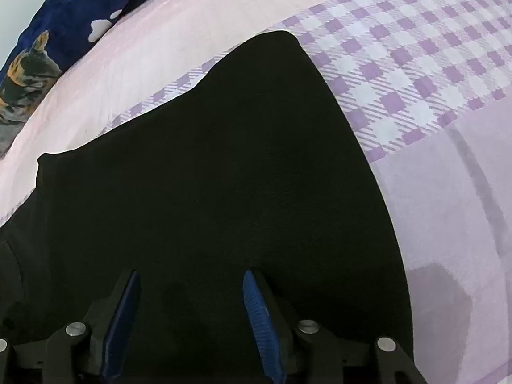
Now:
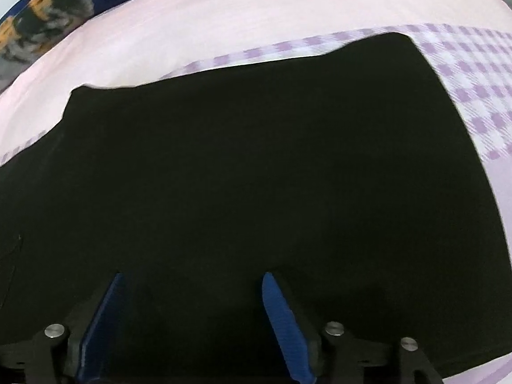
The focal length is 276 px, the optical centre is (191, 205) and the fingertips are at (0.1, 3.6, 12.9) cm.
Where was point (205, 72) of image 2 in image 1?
[124, 124]
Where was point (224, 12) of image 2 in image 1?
[148, 53]
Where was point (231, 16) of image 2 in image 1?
[152, 56]
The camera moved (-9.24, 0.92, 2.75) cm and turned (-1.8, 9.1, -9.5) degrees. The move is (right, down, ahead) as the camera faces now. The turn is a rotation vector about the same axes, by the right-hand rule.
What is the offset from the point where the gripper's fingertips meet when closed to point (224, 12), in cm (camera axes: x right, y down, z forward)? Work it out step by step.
Match in image 1: (148, 53)
Lens distortion: too large to triangulate
Estimated depth: about 22.6 cm
Right of the camera: about 3.3 cm
Down from the camera: about -19.4 cm
From the fingertips = (right, down, depth) - fingertips = (3.3, -19.4, 22.6) - (0.1, 3.6, 12.9) = (3.2, -23.0, 9.7) cm
Would the fingertips close on that exact spot? no
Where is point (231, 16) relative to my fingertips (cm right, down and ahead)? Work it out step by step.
Match in image 1: (152, 56)
Lens distortion: too large to triangulate
Estimated depth: about 21.9 cm
Right of the camera: about 3.9 cm
Down from the camera: about -18.3 cm
From the fingertips = (right, down, depth) - fingertips = (3.9, -18.3, 21.9) - (0.1, 3.6, 12.9) = (3.8, -21.9, 9.0) cm
Would the fingertips close on that exact spot? no
